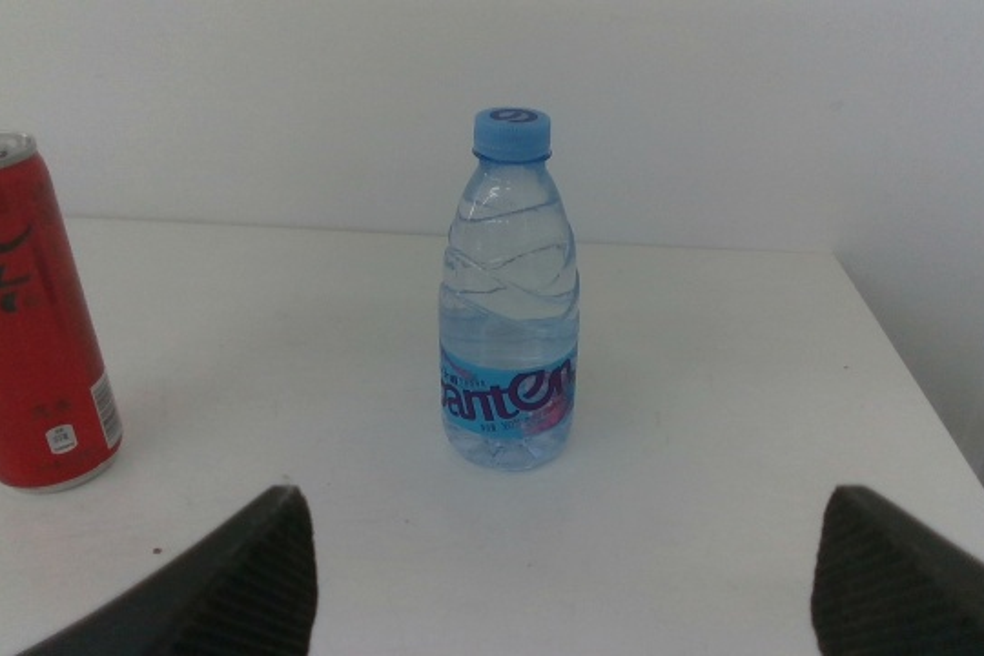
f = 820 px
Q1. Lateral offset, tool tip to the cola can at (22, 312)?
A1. left 20.6 centimeters

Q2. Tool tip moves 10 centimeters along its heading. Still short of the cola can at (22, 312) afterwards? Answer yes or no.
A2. yes

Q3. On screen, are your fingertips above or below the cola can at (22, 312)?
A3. below

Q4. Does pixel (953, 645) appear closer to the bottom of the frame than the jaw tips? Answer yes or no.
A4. yes

